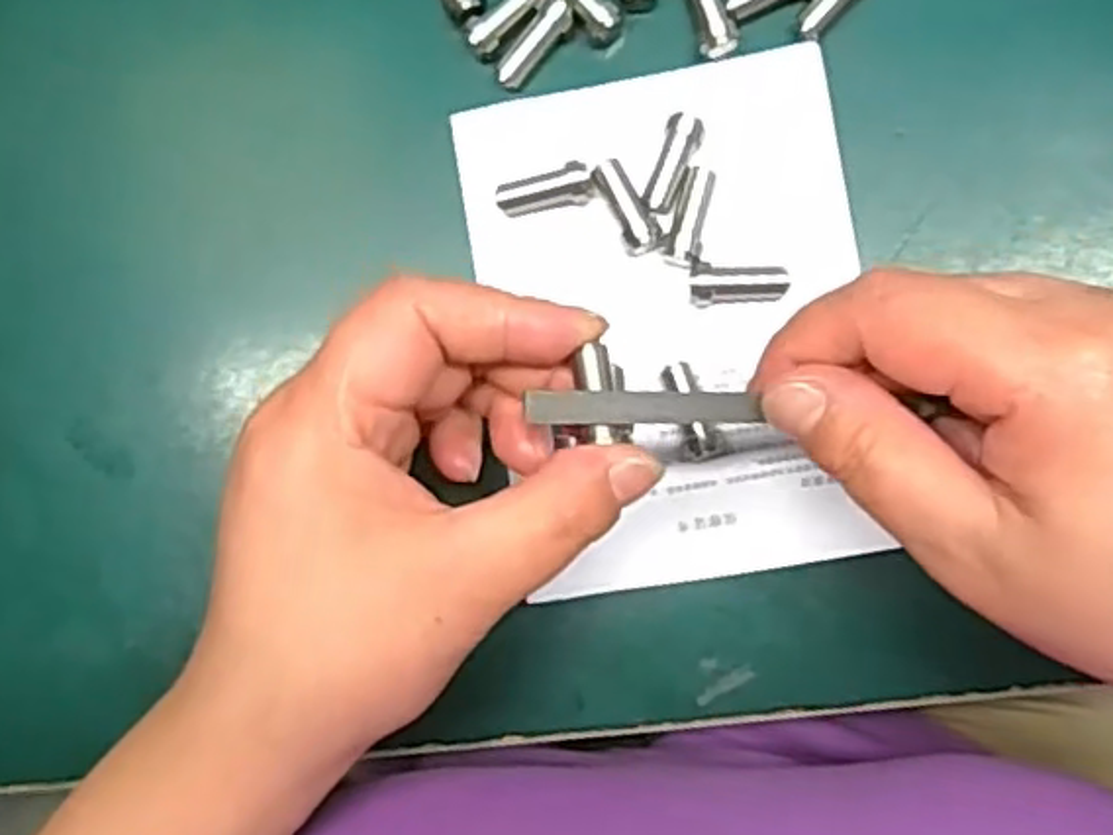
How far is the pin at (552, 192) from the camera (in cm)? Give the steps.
Edge pixels: (495, 204), (594, 179)
Physical size ≈ 2.8 cm
Size in the image = √((594 − 495)² + (204 − 179)²) = 102 px
Focal length ≈ 1120 px
Depth = focal length × physical size / size in the image = 1120 × 2.8 / 102 = 30.7 cm
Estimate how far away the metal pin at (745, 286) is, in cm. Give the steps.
Edge pixels: (689, 284), (790, 284)
Physical size ≈ 2.7 cm
Size in the image = 790 − 689 = 101 px
Depth = focal length × physical size / size in the image = 1120 × 2.7 / 101 = 29.9 cm
